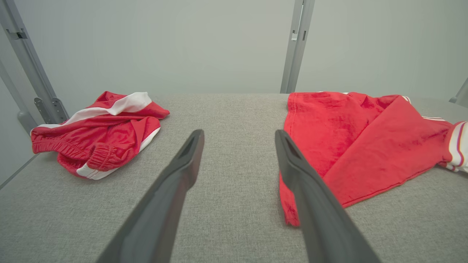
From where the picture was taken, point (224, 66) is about 728 millimetres away.
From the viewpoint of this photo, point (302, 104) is 362 millimetres away.
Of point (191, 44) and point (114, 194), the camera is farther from point (191, 44).
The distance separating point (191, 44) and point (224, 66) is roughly 149 millimetres.
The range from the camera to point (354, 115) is 307 millimetres.
